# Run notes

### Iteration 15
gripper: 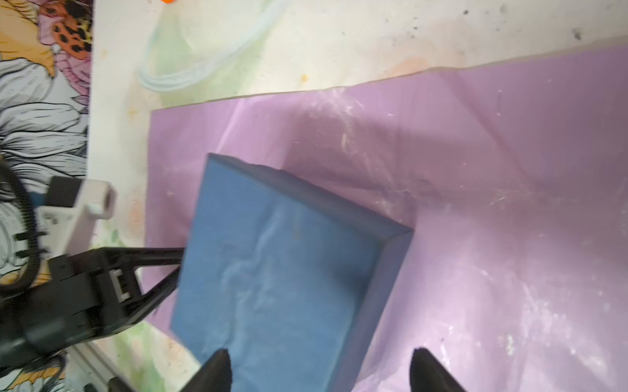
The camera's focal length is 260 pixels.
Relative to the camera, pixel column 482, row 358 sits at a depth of 15.1 centimeters.
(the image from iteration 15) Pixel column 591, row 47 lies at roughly 13.5 centimeters from the camera.

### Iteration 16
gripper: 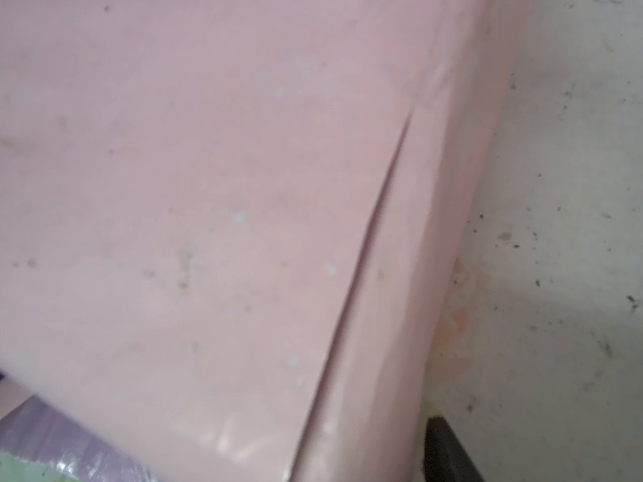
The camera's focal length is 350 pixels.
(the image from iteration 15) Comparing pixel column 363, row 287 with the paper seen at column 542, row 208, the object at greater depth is the paper seen at column 542, row 208.
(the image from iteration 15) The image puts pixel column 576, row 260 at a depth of 13.2 centimeters.
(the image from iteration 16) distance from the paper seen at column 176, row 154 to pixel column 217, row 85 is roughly 1.5 centimeters
